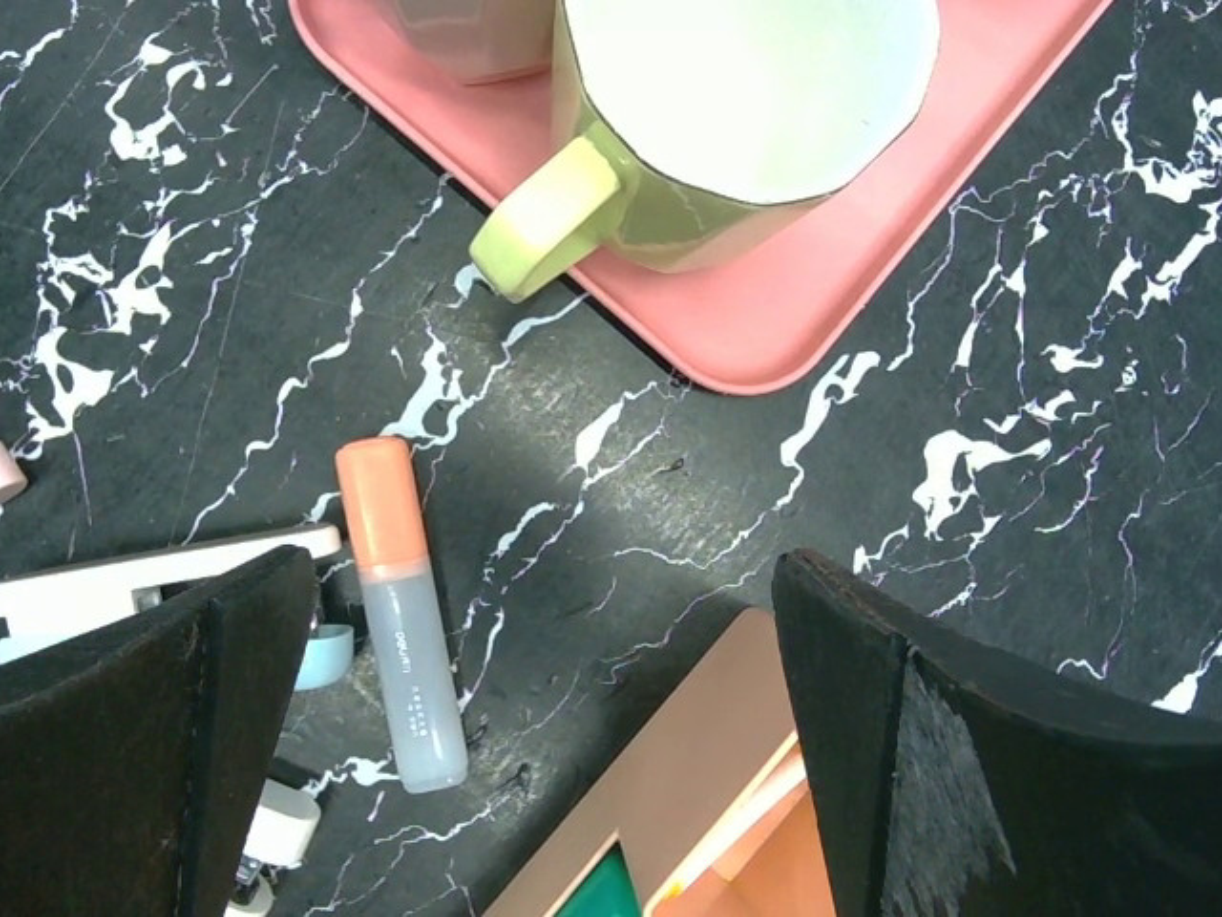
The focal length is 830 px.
### Vertical direction only, in the image: which way is the yellow-green cup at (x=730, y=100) from the orange cap at (x=375, y=459), up or down?
up

### Going by the photo, to move the yellow-green cup to where the orange cap at (x=375, y=459) is, would you go right or left?
left

### Vertically in the image, from the pink tray at (x=745, y=319) to the orange cap at (x=375, y=459): up or down?
down

### Would a person carrying the pink tray at (x=745, y=319) over to the orange cap at (x=375, y=459) have to move it toward the right or the left side of the photo?
left

